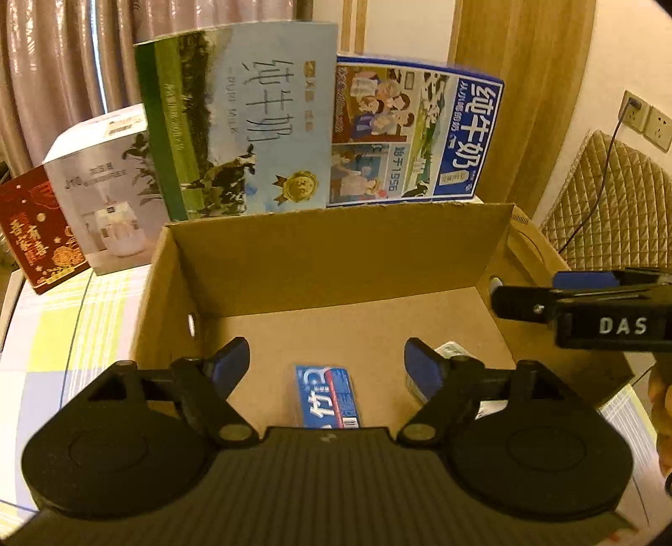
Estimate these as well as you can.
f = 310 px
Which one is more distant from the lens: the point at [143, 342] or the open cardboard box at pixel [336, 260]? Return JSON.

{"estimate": "open cardboard box at pixel [336, 260]"}

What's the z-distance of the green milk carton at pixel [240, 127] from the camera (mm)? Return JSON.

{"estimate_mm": 292}

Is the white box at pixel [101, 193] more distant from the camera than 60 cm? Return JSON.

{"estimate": false}

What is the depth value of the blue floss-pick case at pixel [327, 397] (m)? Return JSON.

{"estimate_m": 0.243}

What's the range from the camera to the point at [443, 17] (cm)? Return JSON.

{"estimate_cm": 39.1}

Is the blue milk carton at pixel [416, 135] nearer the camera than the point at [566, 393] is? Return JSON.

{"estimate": false}

